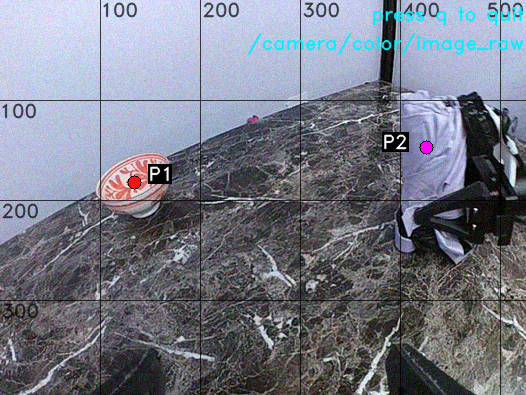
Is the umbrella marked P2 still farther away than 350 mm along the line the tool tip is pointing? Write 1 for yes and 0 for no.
0

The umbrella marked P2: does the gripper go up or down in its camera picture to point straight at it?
Up.

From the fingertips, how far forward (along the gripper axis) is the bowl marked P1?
344 mm.

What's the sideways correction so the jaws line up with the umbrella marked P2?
Right 136 mm.

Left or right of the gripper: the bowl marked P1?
Left.

